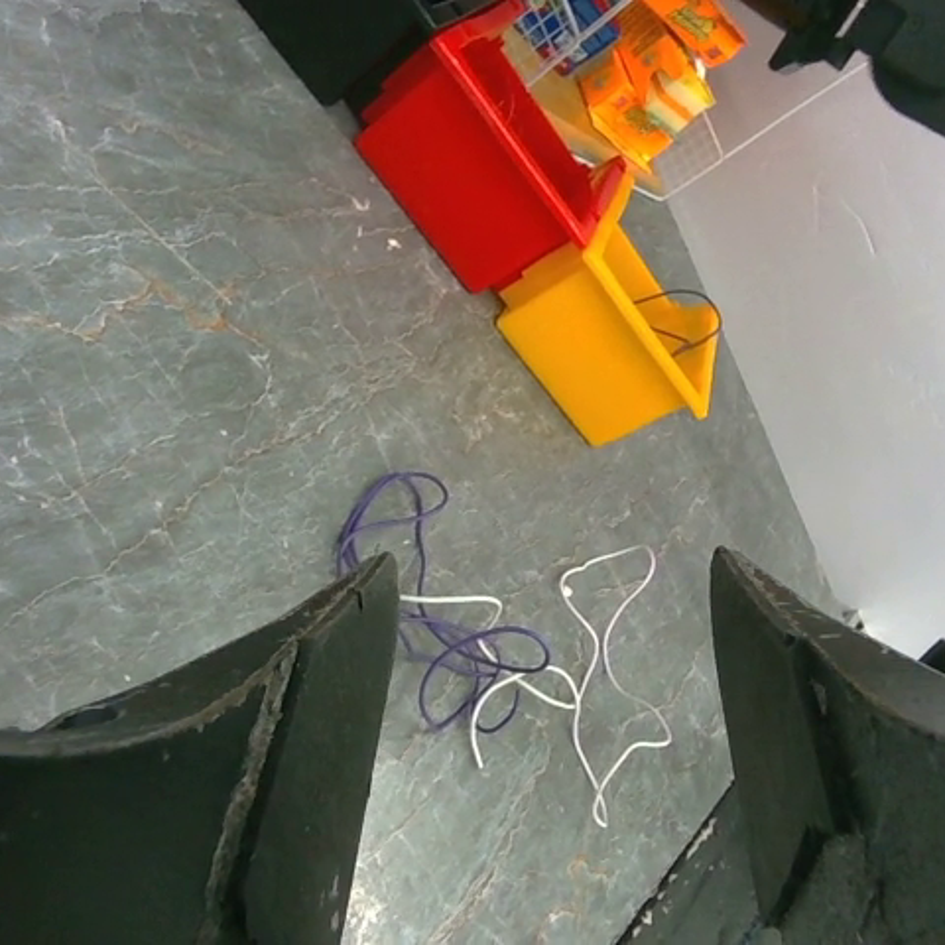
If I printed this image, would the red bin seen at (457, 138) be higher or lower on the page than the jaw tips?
Higher.
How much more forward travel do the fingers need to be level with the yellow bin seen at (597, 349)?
25.7 cm.
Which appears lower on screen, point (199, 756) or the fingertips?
Point (199, 756).
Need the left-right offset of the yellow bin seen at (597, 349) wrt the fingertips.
2.3 cm to the right.
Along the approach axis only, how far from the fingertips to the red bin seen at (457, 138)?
29.4 cm.
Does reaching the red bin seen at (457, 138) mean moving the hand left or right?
Left.
